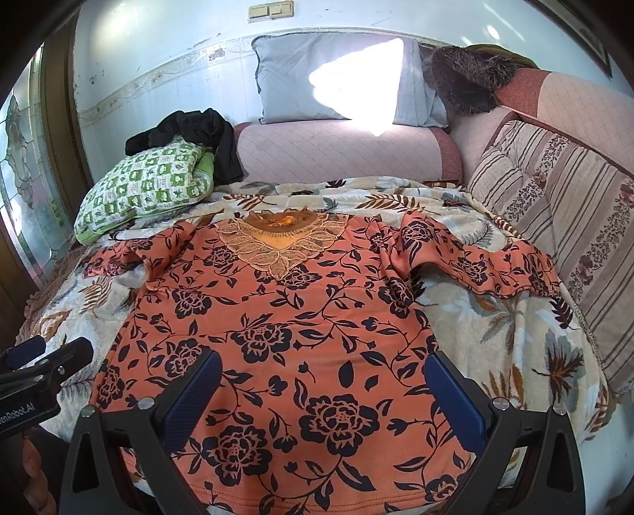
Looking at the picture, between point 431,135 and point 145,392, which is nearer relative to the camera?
point 145,392

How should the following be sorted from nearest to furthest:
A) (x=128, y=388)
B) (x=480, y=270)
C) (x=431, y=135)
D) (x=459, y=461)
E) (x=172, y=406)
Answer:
1. (x=172, y=406)
2. (x=459, y=461)
3. (x=128, y=388)
4. (x=480, y=270)
5. (x=431, y=135)

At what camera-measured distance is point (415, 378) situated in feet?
0.819

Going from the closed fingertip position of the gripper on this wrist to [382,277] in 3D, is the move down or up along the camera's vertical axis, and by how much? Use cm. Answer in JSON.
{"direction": "up", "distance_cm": 3.9}

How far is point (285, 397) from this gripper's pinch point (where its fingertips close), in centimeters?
14.8

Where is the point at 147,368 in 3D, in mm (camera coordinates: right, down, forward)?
(-235, 122, 253)

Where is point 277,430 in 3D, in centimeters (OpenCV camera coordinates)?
(-4.3, 15.0, 20.6)

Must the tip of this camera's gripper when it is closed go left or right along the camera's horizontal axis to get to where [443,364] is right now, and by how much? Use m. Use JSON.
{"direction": "right", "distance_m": 0.053}

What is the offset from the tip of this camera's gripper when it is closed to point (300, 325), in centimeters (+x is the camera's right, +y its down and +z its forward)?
(-2.6, 2.2, 17.1)

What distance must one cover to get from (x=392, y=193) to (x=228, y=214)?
0.442 meters

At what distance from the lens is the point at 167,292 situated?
1.132ft

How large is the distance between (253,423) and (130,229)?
632 millimetres

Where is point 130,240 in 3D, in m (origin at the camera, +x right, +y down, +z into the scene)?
(-0.504, -0.101, 0.493)

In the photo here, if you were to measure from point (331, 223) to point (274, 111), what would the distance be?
0.477 m

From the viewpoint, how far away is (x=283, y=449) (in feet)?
0.625

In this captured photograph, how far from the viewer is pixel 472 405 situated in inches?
2.55

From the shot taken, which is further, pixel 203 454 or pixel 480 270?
pixel 480 270

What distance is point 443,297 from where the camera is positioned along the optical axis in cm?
34.7

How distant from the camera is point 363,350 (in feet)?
0.915

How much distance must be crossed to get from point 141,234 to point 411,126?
86.9cm

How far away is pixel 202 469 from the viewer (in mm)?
172

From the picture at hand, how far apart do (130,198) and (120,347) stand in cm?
45.1

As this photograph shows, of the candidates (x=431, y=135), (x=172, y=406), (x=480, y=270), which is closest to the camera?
(x=172, y=406)

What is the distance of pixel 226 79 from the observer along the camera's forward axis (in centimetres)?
65.1

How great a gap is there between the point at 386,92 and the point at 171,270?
802mm

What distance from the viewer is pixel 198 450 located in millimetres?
186

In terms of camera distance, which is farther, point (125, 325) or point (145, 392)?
point (125, 325)
